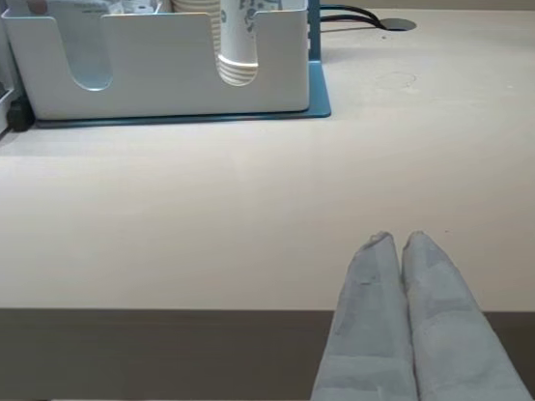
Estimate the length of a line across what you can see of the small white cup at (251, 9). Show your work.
Real span ≈ 5.4 cm
Opposite edges: (221, 9), (279, 9)
Span in the image = 279 - 221 = 58 px
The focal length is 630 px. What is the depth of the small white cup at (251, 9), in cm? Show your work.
Distance from the camera = focal length × real span / span in the image = 630 × 5.4 / 58 = 58.7 cm
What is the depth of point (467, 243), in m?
0.480
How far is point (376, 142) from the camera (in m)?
0.607
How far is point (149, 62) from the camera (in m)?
0.600
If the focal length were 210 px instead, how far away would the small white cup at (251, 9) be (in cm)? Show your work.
Distance from the camera = focal length × real span / span in the image = 210 × 5.4 / 58 = 19.6 cm
